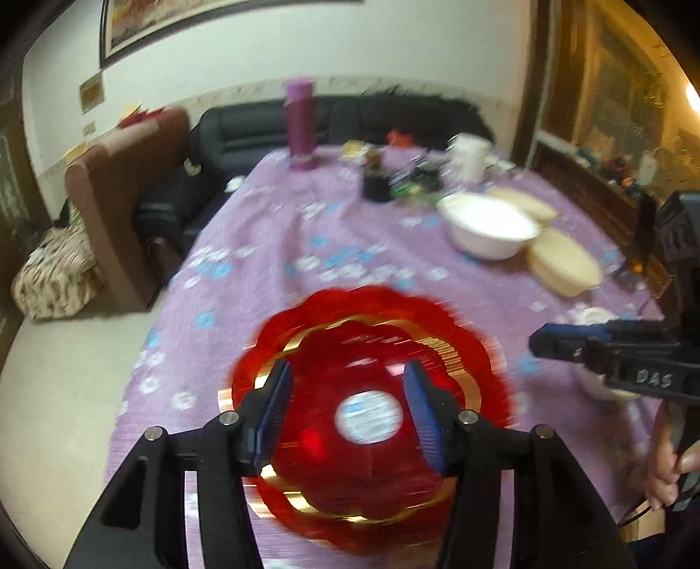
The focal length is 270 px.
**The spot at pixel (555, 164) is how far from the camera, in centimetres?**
About 102.6 cm.

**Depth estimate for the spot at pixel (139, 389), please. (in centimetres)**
About 18.6 cm.

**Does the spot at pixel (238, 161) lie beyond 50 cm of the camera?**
Yes.

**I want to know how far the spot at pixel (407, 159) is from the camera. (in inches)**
About 24.2 in.

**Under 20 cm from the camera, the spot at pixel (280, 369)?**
Yes.

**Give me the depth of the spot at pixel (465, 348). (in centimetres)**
About 20.0 cm.

